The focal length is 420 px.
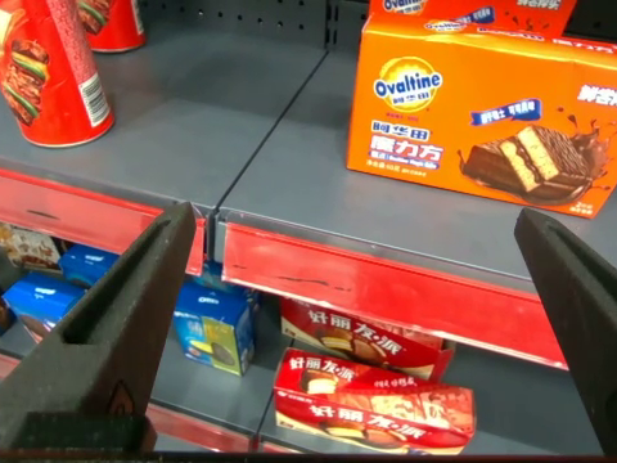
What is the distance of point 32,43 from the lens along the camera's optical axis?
280 millimetres

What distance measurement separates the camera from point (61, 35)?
0.287 meters

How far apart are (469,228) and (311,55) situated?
29.1cm

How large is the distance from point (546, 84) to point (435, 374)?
18.52 inches

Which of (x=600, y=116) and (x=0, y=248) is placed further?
(x=0, y=248)

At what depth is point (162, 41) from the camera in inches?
19.19

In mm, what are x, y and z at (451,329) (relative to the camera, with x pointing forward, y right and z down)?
(275, 94, 65)

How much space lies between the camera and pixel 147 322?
0.089 meters

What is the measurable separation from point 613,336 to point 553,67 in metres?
0.218

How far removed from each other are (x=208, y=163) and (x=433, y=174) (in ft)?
0.552

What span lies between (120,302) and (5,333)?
0.793 m

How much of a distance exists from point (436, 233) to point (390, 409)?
0.336 metres

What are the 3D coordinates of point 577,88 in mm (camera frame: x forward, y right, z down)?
(246, 161, -86)

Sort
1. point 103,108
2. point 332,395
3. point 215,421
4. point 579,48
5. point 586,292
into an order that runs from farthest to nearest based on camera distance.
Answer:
point 215,421 > point 332,395 > point 103,108 > point 579,48 > point 586,292

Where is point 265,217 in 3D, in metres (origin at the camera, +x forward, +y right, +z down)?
(0.285, -0.028, -0.009)

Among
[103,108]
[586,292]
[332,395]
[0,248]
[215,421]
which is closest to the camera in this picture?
[586,292]

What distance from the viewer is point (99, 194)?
30.5 centimetres

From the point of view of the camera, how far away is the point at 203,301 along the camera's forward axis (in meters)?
0.617

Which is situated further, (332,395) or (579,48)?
(332,395)

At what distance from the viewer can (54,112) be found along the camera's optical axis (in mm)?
312

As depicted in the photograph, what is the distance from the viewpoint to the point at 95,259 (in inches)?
25.01

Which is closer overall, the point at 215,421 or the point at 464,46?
the point at 464,46

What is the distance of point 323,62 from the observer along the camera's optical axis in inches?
18.30
